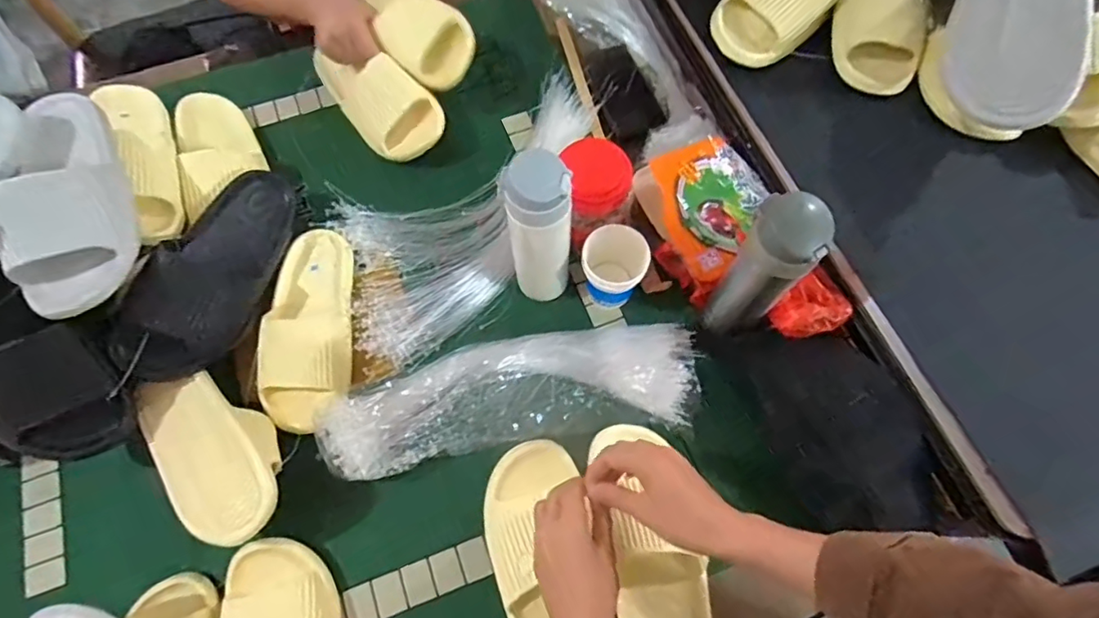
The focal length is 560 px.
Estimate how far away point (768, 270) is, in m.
0.54
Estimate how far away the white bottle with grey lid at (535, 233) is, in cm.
59.2
